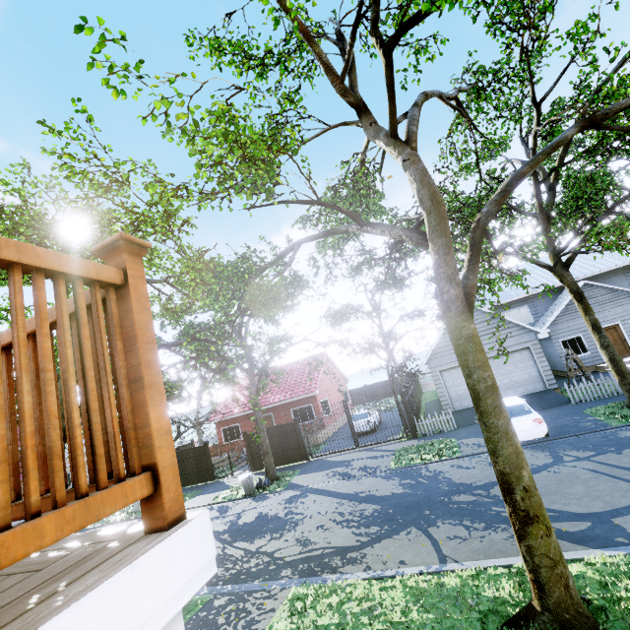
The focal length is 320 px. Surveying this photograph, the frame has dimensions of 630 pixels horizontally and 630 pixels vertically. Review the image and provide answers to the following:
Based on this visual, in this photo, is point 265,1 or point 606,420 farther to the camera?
point 606,420

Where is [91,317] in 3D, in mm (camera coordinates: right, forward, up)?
(-928, 1306, -10)

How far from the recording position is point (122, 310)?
1209mm

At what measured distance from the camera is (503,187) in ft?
18.4

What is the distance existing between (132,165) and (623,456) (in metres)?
14.4

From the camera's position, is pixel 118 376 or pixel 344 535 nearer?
pixel 118 376

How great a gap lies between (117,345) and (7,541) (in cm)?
59

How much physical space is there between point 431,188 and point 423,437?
14.9 meters

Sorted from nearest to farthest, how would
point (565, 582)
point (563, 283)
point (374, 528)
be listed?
1. point (565, 582)
2. point (374, 528)
3. point (563, 283)

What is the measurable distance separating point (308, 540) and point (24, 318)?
1099cm

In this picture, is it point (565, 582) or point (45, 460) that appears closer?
point (45, 460)

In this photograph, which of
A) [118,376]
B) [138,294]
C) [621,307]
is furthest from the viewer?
[621,307]

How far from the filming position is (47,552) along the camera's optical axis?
1.18m

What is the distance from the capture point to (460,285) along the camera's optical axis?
536 cm

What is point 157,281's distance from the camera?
48.0ft

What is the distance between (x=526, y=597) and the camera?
17.4ft

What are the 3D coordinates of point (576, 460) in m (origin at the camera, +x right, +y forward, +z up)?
(8.06, 9.72, -4.48)

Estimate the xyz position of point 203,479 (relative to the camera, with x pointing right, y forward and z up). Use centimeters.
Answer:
(-763, 2152, -1126)

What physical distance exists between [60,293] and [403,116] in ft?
28.1

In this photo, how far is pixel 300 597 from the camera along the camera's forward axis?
702cm

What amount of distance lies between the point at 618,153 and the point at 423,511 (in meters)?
14.7

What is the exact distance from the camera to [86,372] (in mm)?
1002

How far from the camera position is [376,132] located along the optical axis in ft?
22.5
